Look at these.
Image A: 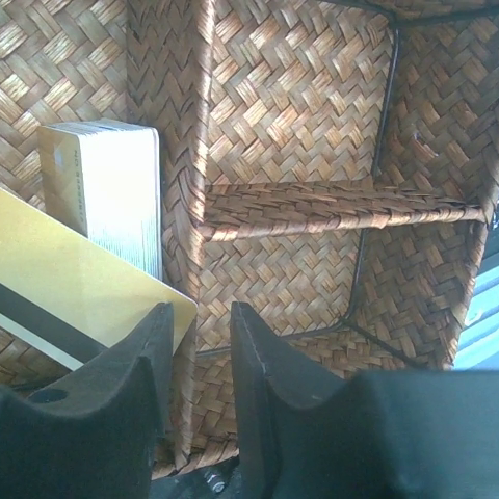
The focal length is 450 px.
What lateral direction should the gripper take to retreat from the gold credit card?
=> right
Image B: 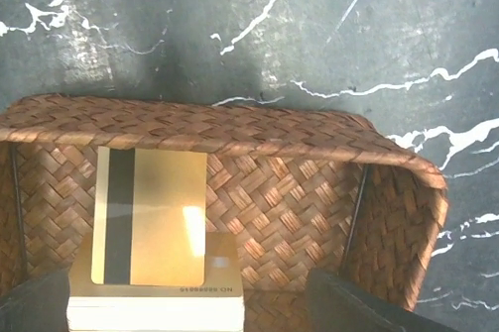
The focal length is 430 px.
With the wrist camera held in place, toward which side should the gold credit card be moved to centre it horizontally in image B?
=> right
